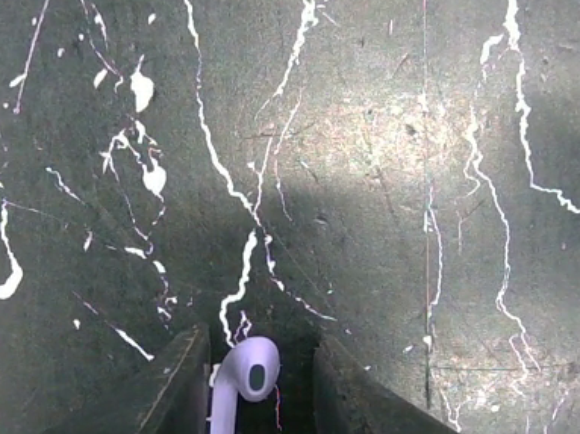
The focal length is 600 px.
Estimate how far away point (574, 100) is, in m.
0.14
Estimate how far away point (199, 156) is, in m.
0.15
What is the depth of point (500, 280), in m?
0.15
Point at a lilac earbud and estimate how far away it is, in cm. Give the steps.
Location: (249, 371)
Opposite edges: (209, 428), (271, 341)
Size in pixels = sqrt((271 - 209)**2 + (428 - 341)**2) = 107 px
Real size ~ 2.8 cm
Depth = focal length * real size / size in pixels = 600 * 2.8 / 107 = 15.7 cm
